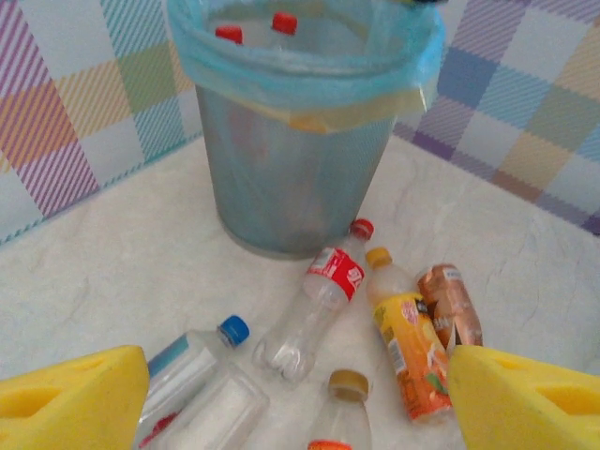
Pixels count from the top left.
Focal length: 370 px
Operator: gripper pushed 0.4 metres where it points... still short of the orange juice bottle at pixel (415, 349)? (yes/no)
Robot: No.
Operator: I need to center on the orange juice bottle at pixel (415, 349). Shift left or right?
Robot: Right.
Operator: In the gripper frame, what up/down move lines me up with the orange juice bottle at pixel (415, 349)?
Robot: 0.206 metres down.
